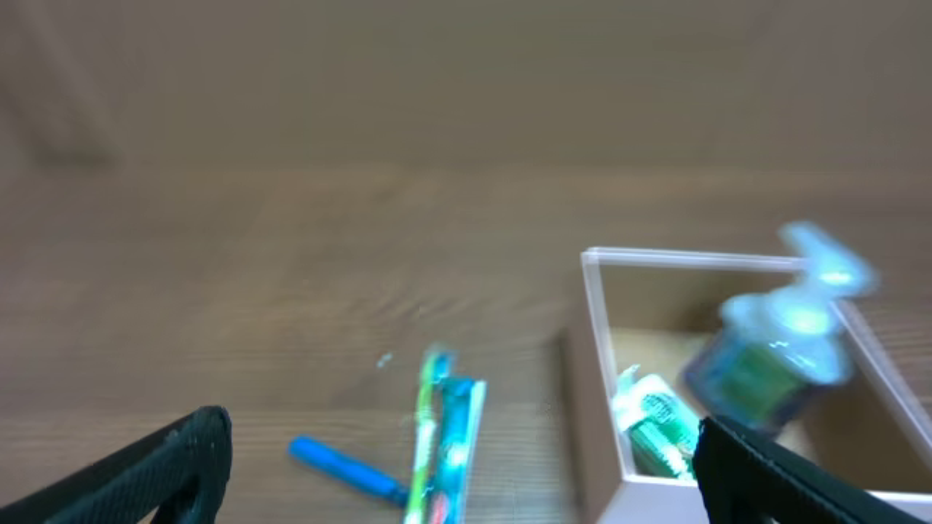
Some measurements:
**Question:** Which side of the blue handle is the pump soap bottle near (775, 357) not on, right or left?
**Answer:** left

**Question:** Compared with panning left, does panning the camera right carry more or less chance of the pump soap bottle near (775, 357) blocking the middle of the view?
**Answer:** more

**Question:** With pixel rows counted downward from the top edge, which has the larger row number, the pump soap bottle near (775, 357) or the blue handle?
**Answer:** the blue handle

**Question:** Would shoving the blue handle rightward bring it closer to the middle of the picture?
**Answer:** yes

